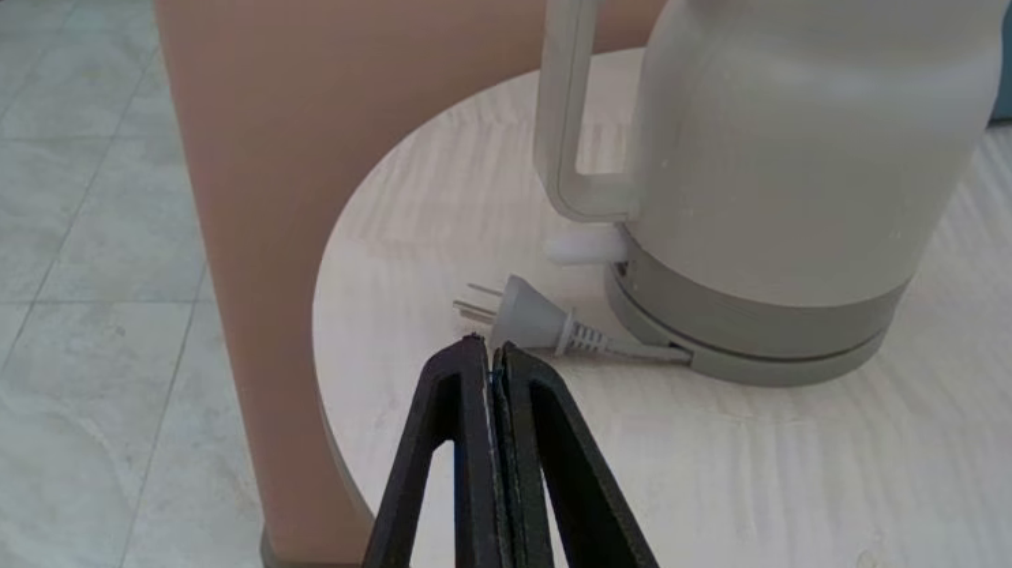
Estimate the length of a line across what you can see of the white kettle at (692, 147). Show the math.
True size: about 17.4 cm
Edges: (535, 147), (973, 147)
Size in the image = 973 - 535 = 438 px
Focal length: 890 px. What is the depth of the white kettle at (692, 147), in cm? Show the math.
Depth = focal length * true size / size in the image = 890 * 17.4 / 438 = 35.4 cm
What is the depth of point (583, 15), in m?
0.342
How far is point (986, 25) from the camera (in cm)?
32.7
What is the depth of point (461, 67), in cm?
70.6
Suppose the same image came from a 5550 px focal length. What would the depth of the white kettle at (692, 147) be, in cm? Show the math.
Depth = focal length * true size / size in the image = 5550 * 17.4 / 438 = 220.5 cm
